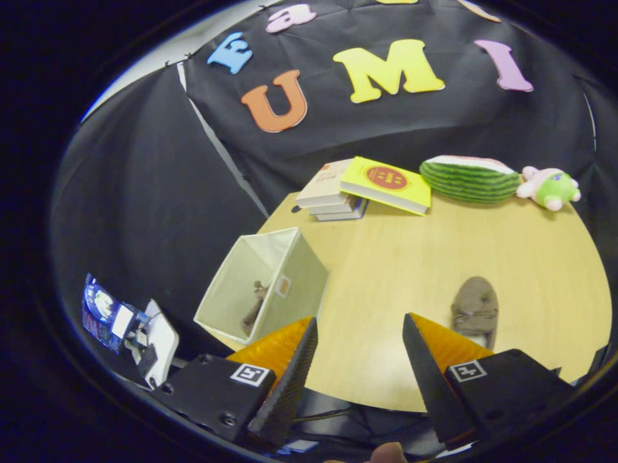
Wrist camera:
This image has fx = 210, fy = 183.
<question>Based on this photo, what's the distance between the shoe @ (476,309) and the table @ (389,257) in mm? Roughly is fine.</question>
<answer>Roughly 265 millimeters</answer>
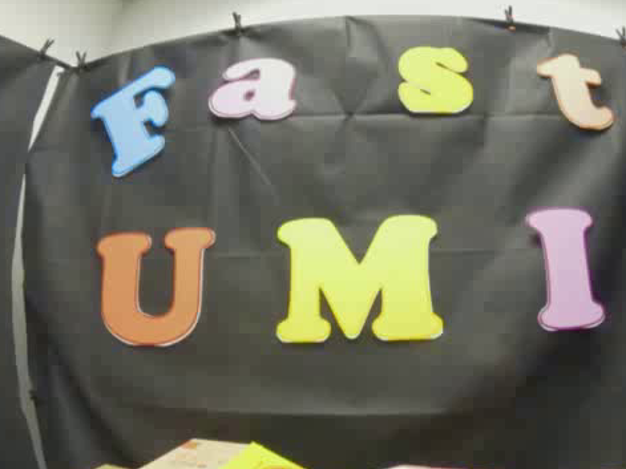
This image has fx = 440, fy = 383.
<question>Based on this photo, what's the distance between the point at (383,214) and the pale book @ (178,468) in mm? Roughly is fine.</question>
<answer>Roughly 737 millimeters</answer>
